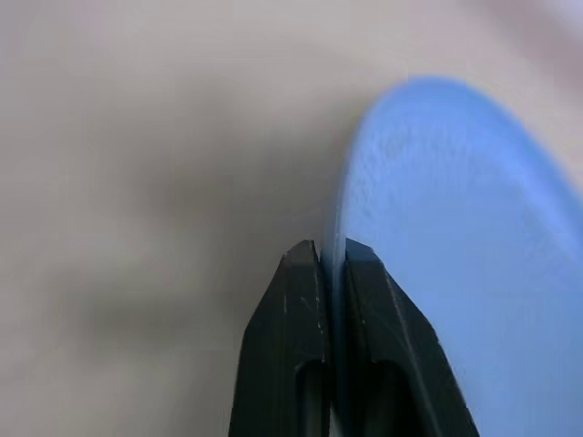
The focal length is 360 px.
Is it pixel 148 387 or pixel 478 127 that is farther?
pixel 478 127

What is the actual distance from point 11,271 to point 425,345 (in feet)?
0.361

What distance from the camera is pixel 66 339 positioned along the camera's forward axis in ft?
0.321

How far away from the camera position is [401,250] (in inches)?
5.20

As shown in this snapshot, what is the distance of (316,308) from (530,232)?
0.174m

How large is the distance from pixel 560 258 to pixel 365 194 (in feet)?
0.451

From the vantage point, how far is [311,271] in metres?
0.076

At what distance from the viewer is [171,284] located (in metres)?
0.113

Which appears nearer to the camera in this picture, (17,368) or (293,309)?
(293,309)

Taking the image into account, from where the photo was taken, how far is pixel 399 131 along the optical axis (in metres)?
0.146

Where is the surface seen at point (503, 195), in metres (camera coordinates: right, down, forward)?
(0.111, -0.013, 0.187)

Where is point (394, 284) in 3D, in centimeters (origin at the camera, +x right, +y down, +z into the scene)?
(2.1, 1.3, 7.4)

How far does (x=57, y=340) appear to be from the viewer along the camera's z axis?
0.319 feet

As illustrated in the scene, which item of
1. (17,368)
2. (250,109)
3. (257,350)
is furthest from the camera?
(250,109)

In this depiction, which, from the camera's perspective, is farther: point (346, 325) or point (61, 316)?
point (61, 316)

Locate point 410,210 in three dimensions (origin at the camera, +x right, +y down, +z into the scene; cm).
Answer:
(4.7, -0.3, 14.1)

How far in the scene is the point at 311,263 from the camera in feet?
0.256

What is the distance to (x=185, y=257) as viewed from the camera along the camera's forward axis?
0.391ft

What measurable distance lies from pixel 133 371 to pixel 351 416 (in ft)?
0.208

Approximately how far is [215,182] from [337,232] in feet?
0.223

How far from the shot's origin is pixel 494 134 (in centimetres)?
18.3

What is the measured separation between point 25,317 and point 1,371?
14mm

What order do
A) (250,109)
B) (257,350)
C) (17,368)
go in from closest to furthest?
(257,350) < (17,368) < (250,109)
